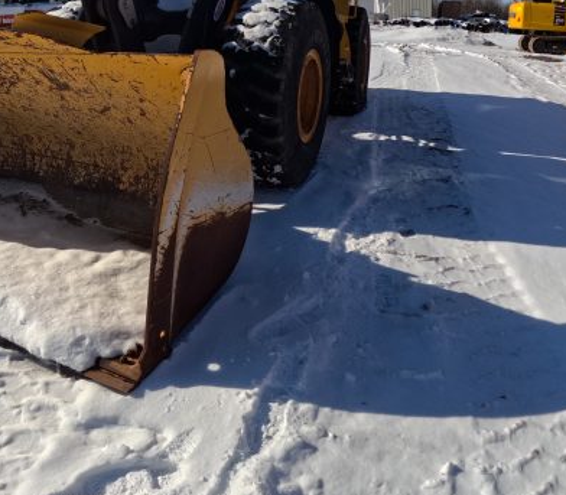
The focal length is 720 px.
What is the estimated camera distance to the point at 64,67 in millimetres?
3538

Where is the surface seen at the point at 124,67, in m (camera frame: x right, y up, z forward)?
(-0.76, 0.86, 3.30)

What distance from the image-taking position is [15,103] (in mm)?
3970

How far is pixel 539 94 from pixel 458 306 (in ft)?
26.1

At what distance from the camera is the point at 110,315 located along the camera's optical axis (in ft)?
9.64

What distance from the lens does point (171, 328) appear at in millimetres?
2905

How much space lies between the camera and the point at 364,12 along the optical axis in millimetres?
8367

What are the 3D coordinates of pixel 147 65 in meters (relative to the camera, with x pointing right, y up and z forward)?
(-0.62, 0.84, 3.21)

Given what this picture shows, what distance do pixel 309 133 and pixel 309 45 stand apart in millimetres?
711

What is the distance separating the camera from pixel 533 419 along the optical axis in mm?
2738

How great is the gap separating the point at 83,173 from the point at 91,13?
51.4 inches

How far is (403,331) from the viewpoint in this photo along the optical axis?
326 centimetres

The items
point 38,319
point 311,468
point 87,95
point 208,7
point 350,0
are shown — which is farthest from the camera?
point 350,0

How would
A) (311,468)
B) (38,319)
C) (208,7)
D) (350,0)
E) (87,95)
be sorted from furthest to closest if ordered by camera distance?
(350,0)
(208,7)
(87,95)
(38,319)
(311,468)

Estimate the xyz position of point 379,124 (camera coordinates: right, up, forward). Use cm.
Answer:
(99, 130, 761)

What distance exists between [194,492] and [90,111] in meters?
2.23

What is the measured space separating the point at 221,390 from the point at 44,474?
0.72 metres

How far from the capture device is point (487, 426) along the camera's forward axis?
2687 millimetres

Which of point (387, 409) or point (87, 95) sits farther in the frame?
point (87, 95)

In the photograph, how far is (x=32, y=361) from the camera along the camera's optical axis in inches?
113

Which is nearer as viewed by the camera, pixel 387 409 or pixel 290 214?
pixel 387 409

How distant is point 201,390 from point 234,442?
0.31m
